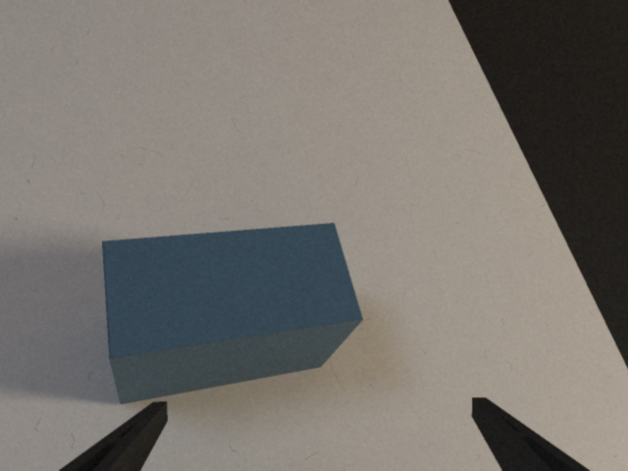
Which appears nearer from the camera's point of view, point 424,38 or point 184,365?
point 184,365

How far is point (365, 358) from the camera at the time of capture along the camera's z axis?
27.0 cm

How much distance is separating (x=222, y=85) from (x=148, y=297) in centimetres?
19.6

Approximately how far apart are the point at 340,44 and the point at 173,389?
0.929 ft

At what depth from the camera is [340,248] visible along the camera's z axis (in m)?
0.220

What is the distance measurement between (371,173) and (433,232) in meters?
0.055

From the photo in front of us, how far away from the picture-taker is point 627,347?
4.737 feet

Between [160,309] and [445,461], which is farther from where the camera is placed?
[445,461]

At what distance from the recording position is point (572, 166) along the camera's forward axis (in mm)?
1789

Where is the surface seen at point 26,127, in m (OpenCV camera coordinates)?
(-0.158, -0.060, 0.290)

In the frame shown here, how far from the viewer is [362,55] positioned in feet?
1.299

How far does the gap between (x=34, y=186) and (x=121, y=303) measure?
12.6 centimetres

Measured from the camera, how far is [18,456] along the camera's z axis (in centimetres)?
21.2

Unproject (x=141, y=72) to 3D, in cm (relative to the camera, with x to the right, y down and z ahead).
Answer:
(-10.9, -10.3, 33.1)

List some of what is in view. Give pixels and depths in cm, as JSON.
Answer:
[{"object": "block", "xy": [224, 307], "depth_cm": 19.4}]

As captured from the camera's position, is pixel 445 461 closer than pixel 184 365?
No

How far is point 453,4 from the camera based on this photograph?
2.120m

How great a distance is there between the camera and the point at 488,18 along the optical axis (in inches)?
84.09
